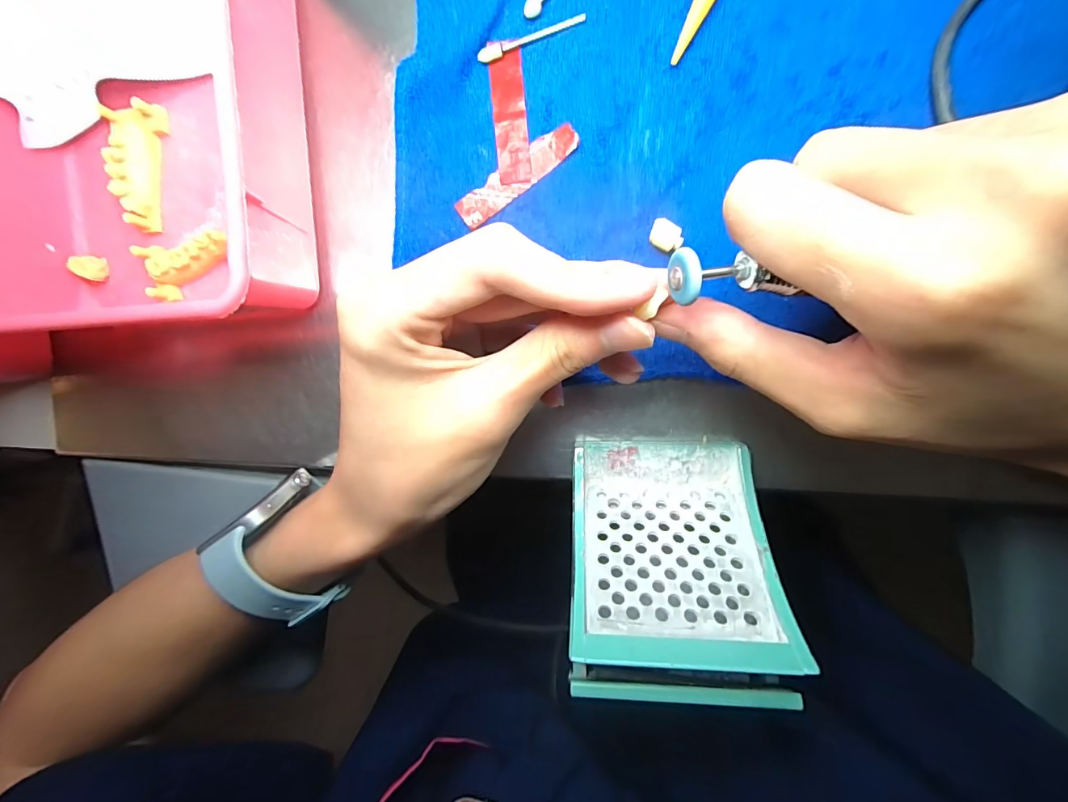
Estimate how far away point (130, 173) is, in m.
0.20
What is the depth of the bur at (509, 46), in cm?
18.9
